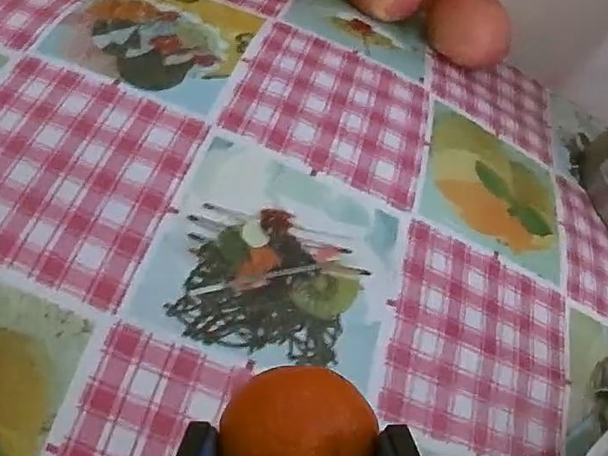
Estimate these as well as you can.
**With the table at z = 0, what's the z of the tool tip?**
The tool tip's height over the table is 0.089 meters.

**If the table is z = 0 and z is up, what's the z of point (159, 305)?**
Relative to the table, the height of point (159, 305) is 0.000 meters.

